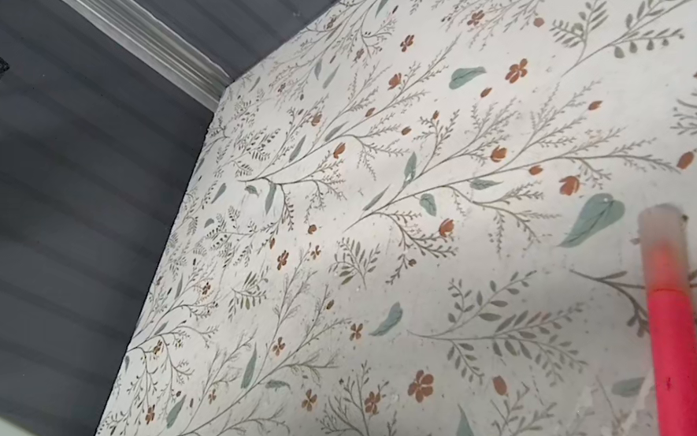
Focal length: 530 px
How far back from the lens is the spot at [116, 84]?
737 mm

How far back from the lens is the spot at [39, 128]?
650 mm

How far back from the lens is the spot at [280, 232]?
489 mm

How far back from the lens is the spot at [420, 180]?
381 mm

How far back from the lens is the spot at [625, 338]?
241 mm

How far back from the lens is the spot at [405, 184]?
391 mm

